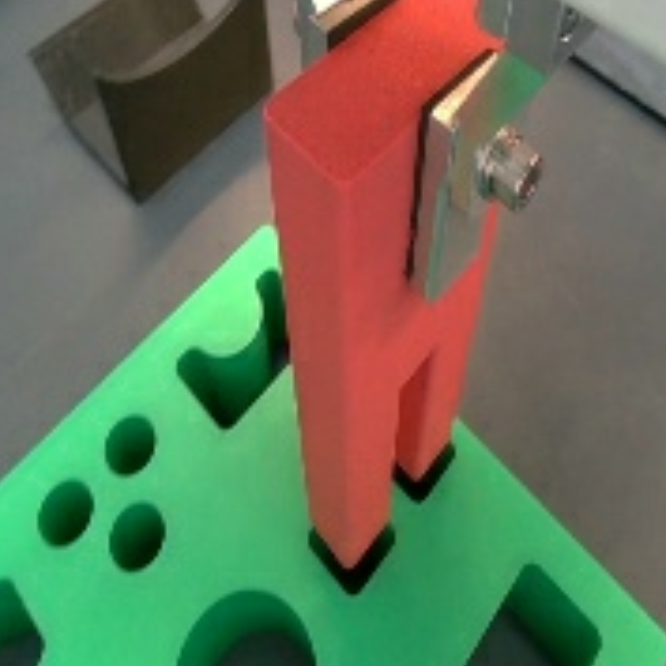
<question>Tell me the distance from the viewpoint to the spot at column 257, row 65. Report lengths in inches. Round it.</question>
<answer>16</answer>
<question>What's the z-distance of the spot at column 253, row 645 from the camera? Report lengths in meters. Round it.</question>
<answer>0.27</answer>
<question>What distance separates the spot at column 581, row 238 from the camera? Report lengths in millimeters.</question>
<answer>363</answer>
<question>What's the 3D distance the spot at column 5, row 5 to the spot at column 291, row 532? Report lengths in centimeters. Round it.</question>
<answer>43</answer>
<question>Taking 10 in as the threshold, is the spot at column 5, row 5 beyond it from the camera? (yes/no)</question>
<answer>yes</answer>
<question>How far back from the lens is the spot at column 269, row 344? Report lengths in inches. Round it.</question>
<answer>13</answer>
